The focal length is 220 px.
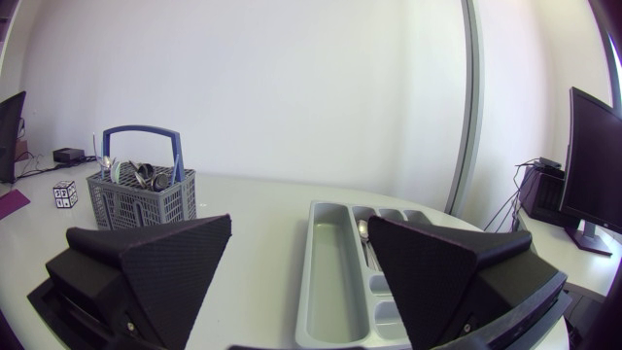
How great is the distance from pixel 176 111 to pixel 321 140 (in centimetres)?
57.9

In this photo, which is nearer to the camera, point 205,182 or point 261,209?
point 261,209

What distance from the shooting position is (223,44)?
703 millimetres

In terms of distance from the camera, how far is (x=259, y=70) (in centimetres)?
73.3

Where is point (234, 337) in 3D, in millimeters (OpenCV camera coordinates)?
(-80, 206, 192)

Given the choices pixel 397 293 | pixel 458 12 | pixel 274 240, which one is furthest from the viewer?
pixel 458 12

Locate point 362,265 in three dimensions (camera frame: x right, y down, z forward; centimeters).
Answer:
(8.8, 15.0, 29.3)

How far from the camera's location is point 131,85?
71.7 centimetres

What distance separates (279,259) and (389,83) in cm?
71.1

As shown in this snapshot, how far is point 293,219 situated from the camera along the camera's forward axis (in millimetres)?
527

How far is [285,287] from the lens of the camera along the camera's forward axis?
0.977 feet

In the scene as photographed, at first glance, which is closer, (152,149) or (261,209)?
(261,209)

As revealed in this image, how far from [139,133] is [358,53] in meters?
0.955

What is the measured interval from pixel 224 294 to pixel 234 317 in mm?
47

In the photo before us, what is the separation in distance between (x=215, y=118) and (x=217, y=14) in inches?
16.72

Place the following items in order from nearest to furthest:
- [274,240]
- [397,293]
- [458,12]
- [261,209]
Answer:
[397,293] → [274,240] → [261,209] → [458,12]

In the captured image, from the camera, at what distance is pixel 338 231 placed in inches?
18.81

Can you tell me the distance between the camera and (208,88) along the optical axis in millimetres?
741

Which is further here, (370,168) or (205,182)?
(370,168)

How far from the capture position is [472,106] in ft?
1.748

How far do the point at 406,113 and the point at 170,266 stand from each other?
0.878 meters

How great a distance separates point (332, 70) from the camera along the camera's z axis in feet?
2.421

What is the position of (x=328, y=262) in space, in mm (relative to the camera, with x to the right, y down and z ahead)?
(47, 177, 369)
